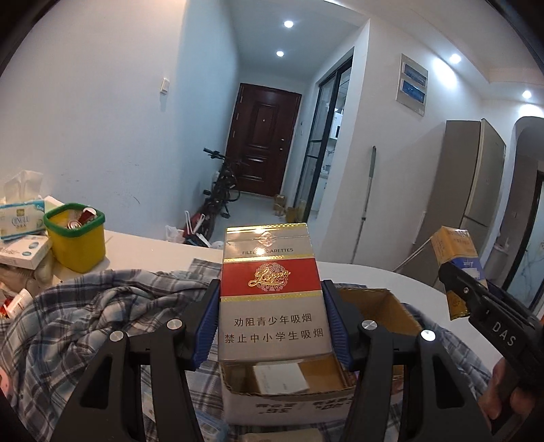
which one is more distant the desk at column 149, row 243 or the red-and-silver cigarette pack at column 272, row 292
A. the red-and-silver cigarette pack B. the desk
B

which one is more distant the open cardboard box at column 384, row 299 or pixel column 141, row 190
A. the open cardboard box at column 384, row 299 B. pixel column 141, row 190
B

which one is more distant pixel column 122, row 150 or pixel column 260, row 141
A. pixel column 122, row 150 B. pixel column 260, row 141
B

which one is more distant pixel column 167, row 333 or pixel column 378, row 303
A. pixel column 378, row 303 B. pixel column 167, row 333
A

